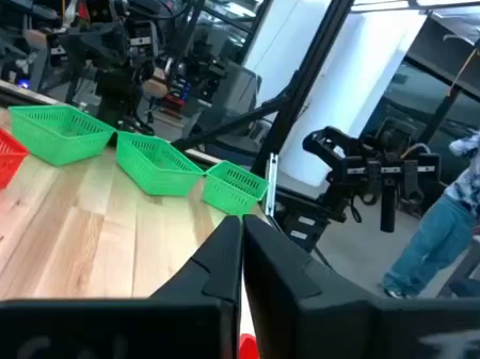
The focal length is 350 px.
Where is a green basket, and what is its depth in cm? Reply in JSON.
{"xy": [70, 128], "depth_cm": 67.1}
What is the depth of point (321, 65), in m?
0.76
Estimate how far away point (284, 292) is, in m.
0.06
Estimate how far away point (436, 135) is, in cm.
435.1
